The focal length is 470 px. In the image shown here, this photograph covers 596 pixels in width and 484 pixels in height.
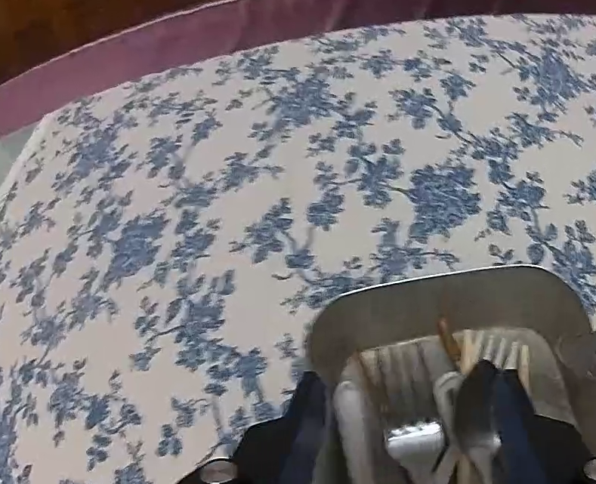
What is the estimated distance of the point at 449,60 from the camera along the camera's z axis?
1.334ft

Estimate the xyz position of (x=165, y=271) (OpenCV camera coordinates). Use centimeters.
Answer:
(-9.4, 1.9, 32.0)

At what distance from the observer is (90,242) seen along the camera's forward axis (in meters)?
0.36

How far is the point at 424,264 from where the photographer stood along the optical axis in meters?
0.27

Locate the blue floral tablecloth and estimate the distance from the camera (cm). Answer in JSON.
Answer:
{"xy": [489, 146], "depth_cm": 31.7}

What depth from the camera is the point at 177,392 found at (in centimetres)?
25.7

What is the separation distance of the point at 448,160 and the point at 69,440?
324 mm

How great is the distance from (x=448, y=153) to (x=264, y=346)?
0.620 ft

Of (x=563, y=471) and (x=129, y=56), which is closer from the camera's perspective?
(x=563, y=471)

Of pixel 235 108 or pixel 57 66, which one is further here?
pixel 57 66

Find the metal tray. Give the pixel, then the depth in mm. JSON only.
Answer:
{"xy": [338, 328], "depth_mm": 214}

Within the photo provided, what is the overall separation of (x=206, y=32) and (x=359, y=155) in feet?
2.27

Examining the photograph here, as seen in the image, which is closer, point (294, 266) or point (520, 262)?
point (520, 262)

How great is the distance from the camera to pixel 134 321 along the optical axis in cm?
29.9

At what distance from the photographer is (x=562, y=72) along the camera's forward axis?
0.36m

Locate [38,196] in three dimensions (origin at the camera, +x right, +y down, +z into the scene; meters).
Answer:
(-0.281, -0.050, 0.441)

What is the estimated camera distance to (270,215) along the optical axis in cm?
32.4

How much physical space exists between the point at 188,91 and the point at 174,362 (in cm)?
31.8

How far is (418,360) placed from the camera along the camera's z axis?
227mm
